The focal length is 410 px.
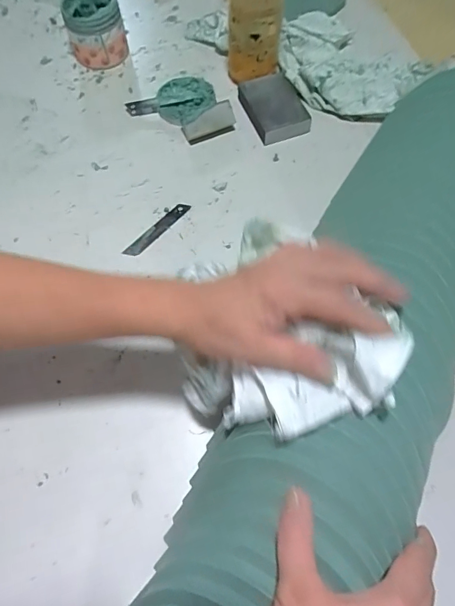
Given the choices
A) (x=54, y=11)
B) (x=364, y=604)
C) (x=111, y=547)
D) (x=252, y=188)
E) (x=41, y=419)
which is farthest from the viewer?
(x=54, y=11)

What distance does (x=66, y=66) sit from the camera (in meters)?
0.64

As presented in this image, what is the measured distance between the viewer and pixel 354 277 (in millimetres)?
274

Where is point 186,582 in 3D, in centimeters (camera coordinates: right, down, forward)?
(-2.6, 17.5, 25.5)

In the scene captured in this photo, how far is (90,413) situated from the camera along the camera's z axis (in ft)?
1.35

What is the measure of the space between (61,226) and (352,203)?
1.129 ft

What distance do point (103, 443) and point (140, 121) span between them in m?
0.43

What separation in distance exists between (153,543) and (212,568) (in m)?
0.13

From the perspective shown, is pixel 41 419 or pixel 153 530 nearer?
pixel 153 530

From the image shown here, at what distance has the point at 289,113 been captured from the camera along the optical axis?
0.55 m

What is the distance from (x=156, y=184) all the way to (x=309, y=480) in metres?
0.41

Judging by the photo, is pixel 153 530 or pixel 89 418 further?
pixel 89 418

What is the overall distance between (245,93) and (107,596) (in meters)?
0.60

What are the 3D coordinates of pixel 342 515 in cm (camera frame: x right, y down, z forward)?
(7.2, 13.4, 25.7)

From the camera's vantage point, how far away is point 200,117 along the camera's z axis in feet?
1.77

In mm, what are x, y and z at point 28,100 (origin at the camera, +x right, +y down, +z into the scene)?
(-291, -297, 599)

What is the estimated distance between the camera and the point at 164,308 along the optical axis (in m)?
0.28

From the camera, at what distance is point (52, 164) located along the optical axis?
0.55 m

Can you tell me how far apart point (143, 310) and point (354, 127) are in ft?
1.45

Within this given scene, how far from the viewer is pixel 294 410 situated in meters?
0.27

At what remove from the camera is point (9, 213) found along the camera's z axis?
517 millimetres

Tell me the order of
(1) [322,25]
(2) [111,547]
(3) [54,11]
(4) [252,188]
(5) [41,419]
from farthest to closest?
(3) [54,11], (1) [322,25], (4) [252,188], (5) [41,419], (2) [111,547]

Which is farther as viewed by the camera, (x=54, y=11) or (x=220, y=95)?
(x=54, y=11)
